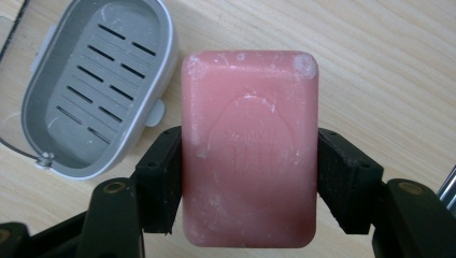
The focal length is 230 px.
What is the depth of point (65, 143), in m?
0.165
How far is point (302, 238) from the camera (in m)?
0.086
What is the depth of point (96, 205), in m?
0.060
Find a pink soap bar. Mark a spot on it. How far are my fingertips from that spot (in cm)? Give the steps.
Where the fingertips would meet: pixel (245, 146), depth ≈ 11.2 cm
Pink soap bar: pixel (251, 88), depth ≈ 8.2 cm
Forward = object depth − fingertip depth = 8.2 − 11.2 = -3.0 cm
Right of the fingertips ≈ -0.1 cm
Down from the fingertips ≈ -2.3 cm
Total distance = √(forward² + right² + down²) = √((-3.0)² + (-0.1)² + (-2.3)²) = 3.8 cm
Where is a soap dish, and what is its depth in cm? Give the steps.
Position in the image: (93, 103)
Opposite edges: (35, 70), (160, 100)
Apparent size = √((160 − 35)² + (100 − 70)²) = 129 px
True size ≈ 8.9 cm
Depth = focal length × true size ÷ apparent size = 230 × 8.9 ÷ 129 = 15.9 cm
